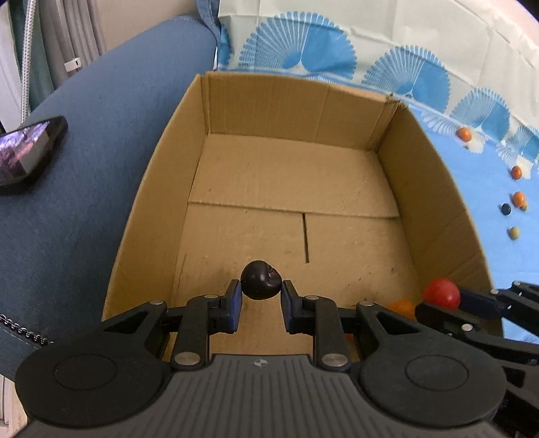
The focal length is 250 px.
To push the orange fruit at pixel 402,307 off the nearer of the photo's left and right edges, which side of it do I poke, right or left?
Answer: Left.
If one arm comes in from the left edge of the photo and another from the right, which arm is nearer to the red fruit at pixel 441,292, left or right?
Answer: Right.
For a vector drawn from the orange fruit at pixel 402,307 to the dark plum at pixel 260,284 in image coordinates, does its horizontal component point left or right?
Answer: Left.
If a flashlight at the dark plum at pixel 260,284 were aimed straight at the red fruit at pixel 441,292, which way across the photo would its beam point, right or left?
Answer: Right.
